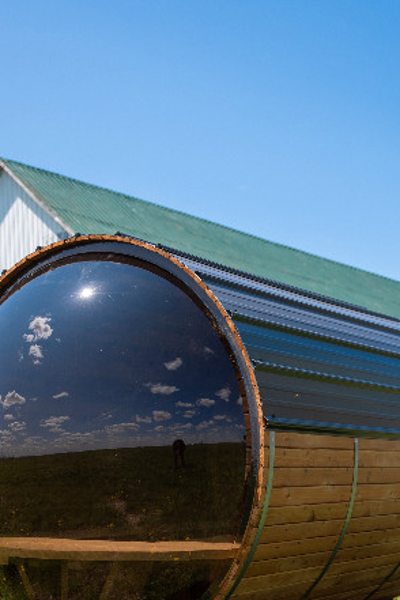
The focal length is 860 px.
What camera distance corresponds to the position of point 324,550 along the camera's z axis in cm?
462

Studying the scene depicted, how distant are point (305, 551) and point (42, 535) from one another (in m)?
1.40

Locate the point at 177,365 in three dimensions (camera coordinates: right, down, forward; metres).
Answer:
(-0.11, 0.33, 4.27)

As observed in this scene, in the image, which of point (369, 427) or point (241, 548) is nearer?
point (241, 548)

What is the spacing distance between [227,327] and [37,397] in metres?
1.12

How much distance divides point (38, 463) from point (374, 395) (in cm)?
214

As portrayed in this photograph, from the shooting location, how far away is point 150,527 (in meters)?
4.13

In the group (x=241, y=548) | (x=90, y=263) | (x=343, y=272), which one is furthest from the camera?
(x=343, y=272)

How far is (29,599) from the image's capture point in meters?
4.62

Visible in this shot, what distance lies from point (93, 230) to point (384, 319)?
11759mm

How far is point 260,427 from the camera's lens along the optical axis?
4.04 m

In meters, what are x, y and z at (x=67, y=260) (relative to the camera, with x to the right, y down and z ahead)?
(-0.76, -0.22, 4.97)

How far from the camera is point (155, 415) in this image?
13.8 feet

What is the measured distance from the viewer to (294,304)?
5412 mm

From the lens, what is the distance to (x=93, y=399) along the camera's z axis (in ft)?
14.3

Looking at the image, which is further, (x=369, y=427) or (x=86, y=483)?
(x=369, y=427)

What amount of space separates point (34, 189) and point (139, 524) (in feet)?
50.9

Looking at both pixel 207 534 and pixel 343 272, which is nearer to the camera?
pixel 207 534

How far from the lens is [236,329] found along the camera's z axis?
4.25 m

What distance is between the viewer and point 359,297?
25537 millimetres

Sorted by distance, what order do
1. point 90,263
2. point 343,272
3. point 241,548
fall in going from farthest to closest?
point 343,272, point 90,263, point 241,548

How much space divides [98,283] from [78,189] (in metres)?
16.8

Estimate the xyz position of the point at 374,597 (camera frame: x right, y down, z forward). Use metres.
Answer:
(1.24, 2.10, 5.88)
